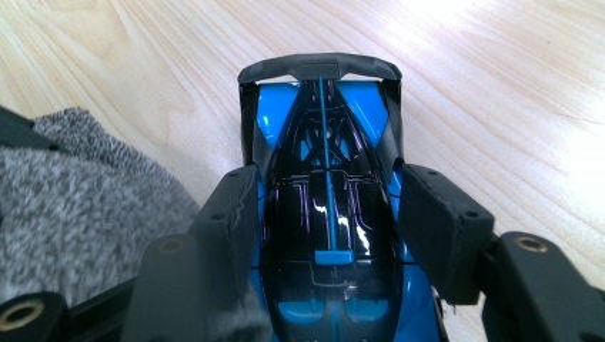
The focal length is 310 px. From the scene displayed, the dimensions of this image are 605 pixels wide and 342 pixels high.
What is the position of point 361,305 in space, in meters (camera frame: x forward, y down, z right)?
(0.083, 0.036, 0.016)

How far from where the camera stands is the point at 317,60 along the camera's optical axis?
0.123m

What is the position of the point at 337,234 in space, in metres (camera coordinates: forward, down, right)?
(0.088, 0.018, 0.010)

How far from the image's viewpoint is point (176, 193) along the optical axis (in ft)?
0.334

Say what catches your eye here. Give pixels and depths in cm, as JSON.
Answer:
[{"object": "blue toy car", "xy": [324, 177], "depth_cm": 9.5}]

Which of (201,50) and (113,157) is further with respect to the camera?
(201,50)

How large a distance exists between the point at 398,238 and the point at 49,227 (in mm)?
92

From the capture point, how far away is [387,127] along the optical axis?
10.8 centimetres

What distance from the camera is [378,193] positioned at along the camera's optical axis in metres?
0.094

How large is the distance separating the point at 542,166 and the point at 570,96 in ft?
0.173

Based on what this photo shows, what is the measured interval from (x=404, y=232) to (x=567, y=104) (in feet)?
0.470

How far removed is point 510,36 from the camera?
18.8cm

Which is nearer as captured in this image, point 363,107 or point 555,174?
point 363,107

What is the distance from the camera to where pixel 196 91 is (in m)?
0.169

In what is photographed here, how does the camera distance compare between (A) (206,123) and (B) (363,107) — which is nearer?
(B) (363,107)

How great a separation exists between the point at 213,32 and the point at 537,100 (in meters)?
0.190

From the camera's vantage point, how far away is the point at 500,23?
194 mm

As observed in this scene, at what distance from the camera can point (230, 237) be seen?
6.8 centimetres
